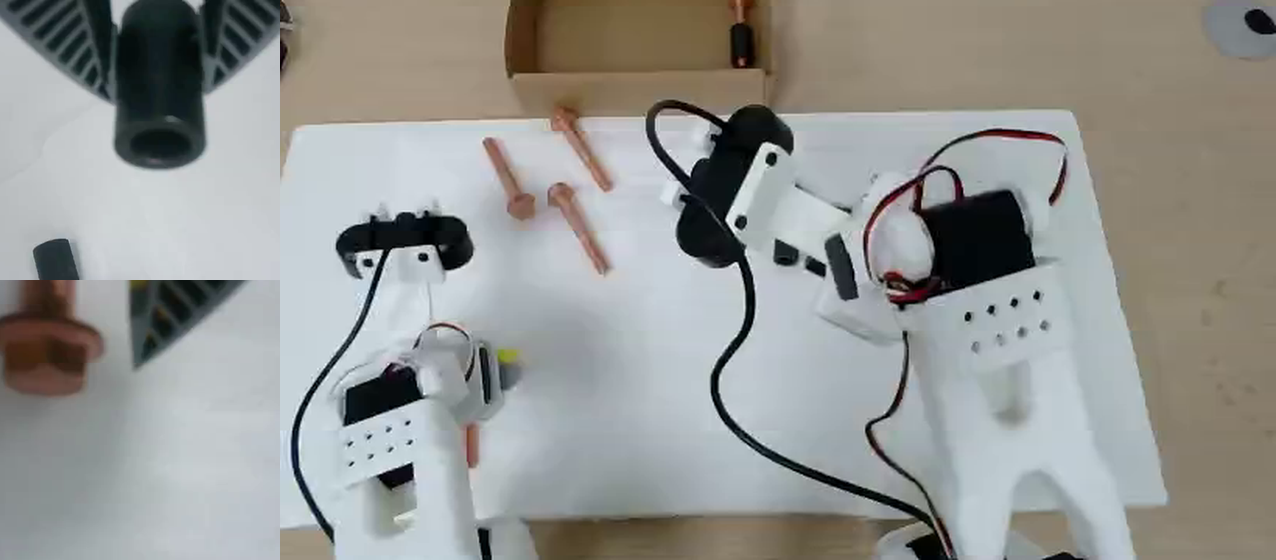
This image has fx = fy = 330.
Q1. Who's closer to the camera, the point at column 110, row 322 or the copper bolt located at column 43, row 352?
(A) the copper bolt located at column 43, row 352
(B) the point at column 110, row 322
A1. A

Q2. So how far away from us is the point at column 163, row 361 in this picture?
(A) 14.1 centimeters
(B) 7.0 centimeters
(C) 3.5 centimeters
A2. A

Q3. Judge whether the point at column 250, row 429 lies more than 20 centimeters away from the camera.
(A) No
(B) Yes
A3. A

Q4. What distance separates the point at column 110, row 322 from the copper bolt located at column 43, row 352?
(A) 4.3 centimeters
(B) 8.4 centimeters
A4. A

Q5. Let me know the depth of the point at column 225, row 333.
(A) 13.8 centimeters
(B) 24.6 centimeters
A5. A

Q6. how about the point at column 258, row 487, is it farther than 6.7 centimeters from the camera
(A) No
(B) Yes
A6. B

